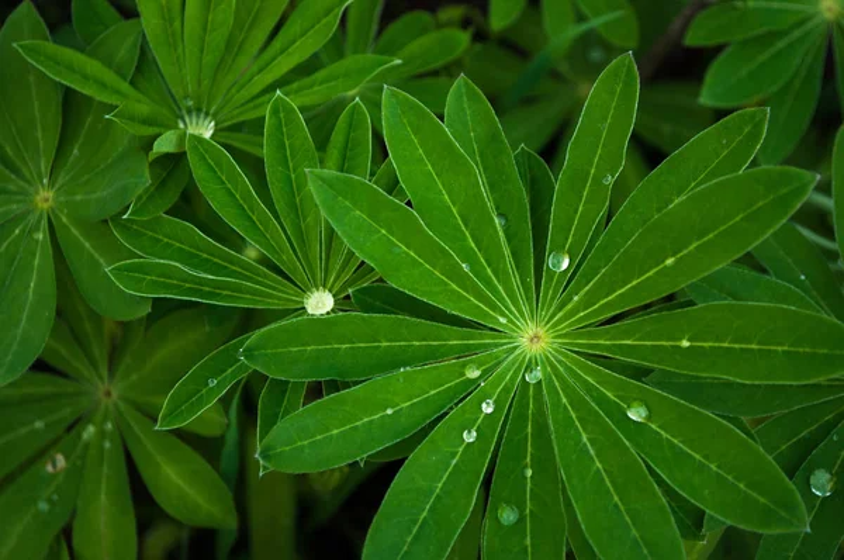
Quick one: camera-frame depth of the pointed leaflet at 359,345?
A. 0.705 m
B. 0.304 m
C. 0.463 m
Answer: B
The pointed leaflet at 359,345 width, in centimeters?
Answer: 1.6 cm.
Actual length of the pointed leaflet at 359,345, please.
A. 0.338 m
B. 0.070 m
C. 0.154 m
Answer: B
